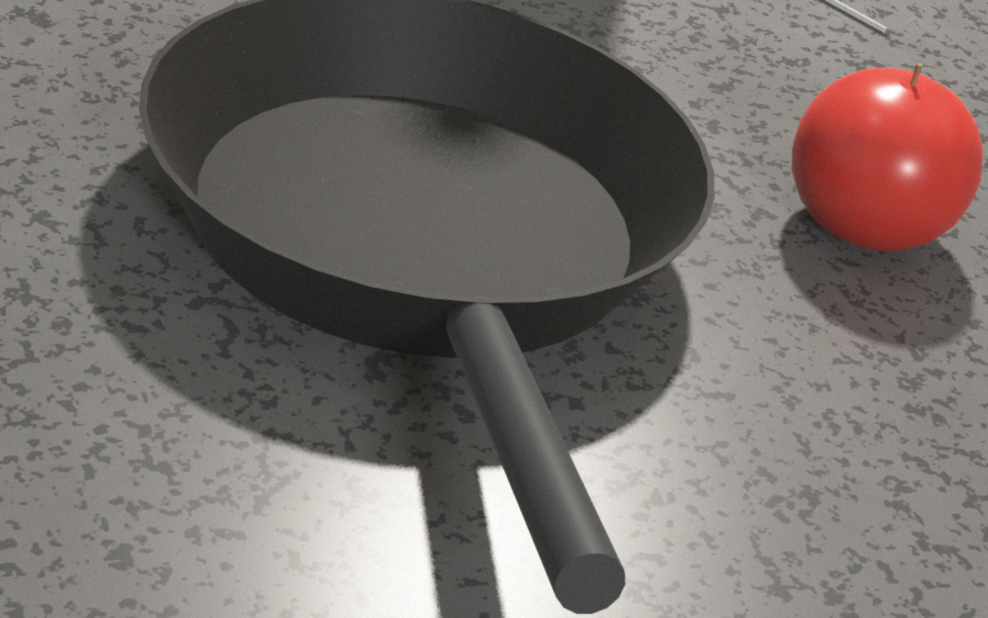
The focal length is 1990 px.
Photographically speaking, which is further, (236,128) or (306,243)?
(236,128)

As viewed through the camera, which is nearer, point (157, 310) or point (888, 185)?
point (157, 310)

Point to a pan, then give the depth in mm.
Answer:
(436,202), 855 mm

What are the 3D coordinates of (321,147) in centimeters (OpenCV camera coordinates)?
(-7.6, -7.1, 87.3)

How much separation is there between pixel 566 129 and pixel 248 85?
146 millimetres

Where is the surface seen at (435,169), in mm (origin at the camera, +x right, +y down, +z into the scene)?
(-26, -61, 876)

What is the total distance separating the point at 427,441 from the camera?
0.732 meters

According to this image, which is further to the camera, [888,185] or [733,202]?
[733,202]

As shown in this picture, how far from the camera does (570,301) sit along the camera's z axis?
74.8 cm

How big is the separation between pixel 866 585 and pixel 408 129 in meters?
0.311

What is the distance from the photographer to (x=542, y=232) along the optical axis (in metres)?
0.851

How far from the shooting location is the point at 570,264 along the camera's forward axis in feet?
2.740

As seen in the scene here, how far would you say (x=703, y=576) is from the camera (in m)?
0.700

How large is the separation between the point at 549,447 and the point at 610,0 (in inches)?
18.14

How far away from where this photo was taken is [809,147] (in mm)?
868

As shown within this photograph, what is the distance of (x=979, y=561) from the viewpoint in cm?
73.4

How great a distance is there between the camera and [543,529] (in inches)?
23.84

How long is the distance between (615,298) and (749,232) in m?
0.135
